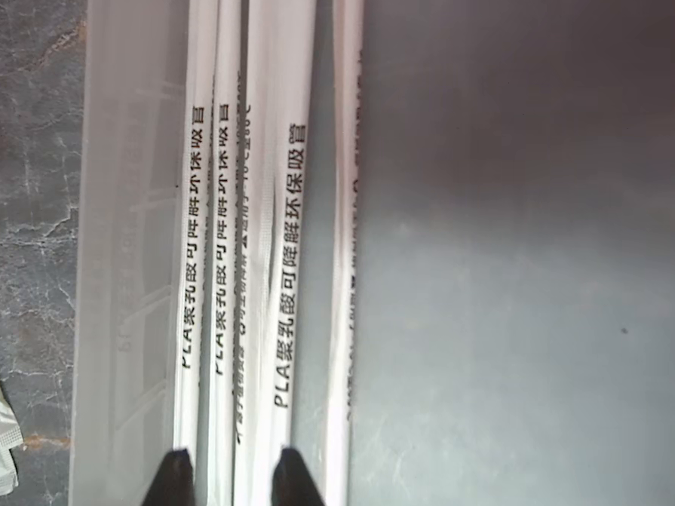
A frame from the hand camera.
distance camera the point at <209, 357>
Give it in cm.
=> 19.1
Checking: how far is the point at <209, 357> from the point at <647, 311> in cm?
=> 13.6
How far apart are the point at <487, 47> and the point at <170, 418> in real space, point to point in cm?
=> 16.8
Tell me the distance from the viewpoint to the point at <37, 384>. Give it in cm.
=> 21.8
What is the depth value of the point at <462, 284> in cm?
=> 17.3
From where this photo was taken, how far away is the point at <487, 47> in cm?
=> 16.0
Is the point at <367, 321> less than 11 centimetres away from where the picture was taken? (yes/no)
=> no
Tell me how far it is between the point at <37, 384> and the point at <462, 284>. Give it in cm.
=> 18.8
